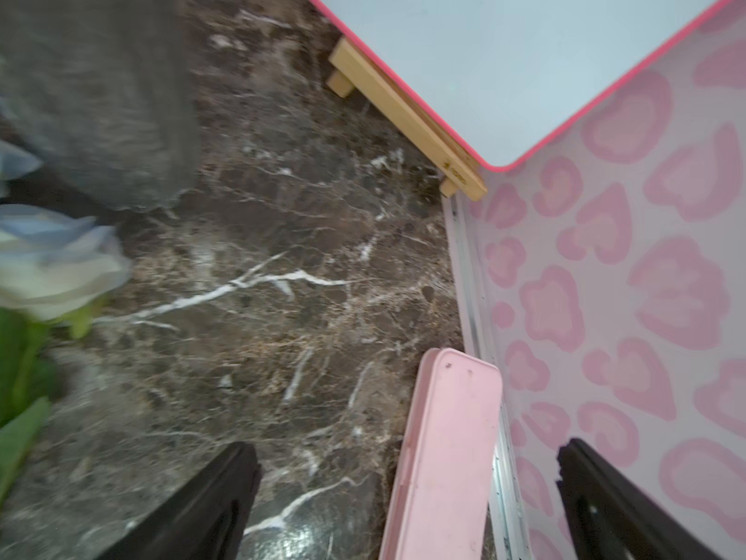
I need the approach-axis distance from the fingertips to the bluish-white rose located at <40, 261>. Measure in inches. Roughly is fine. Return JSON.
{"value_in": 3}

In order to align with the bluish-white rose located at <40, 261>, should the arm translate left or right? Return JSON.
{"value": "left"}

